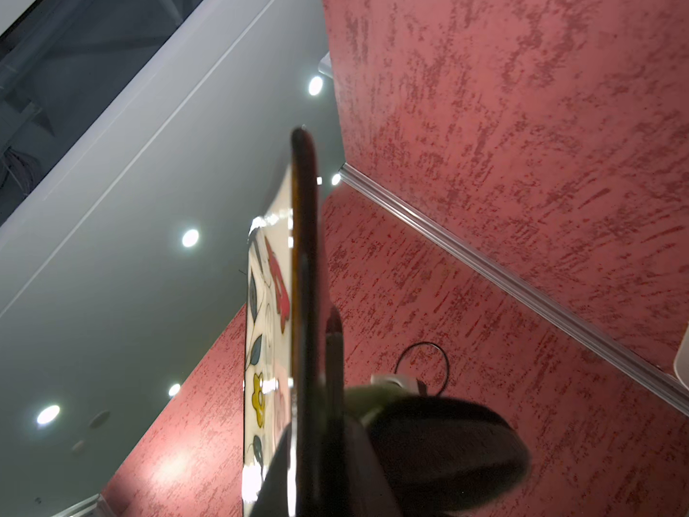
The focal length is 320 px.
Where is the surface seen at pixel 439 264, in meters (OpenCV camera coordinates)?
(0.243, 0.014, 0.865)

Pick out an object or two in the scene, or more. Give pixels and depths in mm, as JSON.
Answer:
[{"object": "plate", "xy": [307, 281], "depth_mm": 65}]

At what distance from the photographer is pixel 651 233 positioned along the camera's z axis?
18.47 inches

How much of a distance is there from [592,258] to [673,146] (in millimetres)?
263

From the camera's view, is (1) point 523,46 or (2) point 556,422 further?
(2) point 556,422

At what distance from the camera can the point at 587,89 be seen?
36.5 centimetres

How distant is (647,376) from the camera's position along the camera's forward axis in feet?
2.424

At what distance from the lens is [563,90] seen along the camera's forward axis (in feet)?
1.253

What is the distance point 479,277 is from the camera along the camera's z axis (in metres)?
0.847

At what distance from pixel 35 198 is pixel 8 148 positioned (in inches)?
12.14

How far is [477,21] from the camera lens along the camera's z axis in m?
0.376

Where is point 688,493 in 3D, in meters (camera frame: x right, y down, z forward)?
(0.676, 0.433, 0.700)

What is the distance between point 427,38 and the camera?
1.408ft

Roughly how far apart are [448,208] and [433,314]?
249 mm

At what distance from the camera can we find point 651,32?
0.296 metres

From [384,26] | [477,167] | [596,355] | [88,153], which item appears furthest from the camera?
[88,153]

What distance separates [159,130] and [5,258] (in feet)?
2.852

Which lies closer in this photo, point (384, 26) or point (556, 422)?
point (384, 26)
